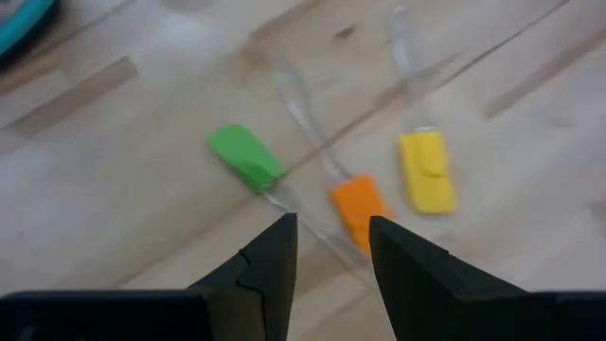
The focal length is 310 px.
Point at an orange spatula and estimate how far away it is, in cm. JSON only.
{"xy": [360, 210], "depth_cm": 24.2}
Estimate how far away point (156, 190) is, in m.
0.25
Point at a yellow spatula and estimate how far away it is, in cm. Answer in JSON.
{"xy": [427, 170], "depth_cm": 24.9}
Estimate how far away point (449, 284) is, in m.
0.06
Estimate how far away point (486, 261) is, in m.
0.24
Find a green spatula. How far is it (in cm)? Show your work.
Position in the image: (245, 157)
Edge pixels: (219, 129), (274, 183)
Size in the image = √((274 − 219)² + (183 − 129)²) = 77 px
Real size ≈ 6.7 cm
Depth = focal length × real size / size in the image = 310 × 6.7 / 77 = 27.0 cm
